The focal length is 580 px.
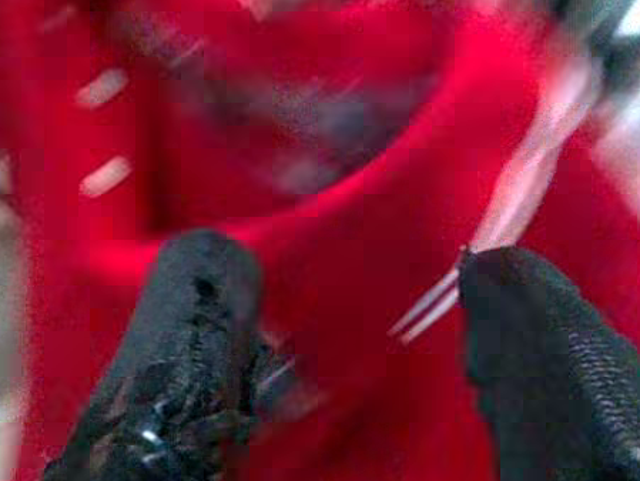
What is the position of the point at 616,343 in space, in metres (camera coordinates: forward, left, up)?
(0.068, -0.035, -0.012)

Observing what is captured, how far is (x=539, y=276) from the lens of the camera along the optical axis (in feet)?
0.268

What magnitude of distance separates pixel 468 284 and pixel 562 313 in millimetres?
26

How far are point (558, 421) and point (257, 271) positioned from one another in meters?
0.045

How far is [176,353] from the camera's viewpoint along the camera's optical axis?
0.065 metres

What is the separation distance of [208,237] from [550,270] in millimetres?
51

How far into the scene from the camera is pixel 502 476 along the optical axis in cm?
7.5

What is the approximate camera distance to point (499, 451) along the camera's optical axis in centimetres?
7.6

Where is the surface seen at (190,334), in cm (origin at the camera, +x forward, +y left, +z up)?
(6.7, 1.5, -1.1)

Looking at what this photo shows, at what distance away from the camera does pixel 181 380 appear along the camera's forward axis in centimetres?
6.2

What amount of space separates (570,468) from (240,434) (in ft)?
0.120

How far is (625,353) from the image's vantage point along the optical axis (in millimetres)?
67

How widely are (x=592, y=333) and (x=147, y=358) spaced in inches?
2.05

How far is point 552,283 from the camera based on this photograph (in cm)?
8.0

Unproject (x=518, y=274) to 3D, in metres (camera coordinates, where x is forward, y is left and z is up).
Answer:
(0.084, -0.029, -0.005)

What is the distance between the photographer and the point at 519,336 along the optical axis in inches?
3.02

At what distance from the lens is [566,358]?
0.067 meters
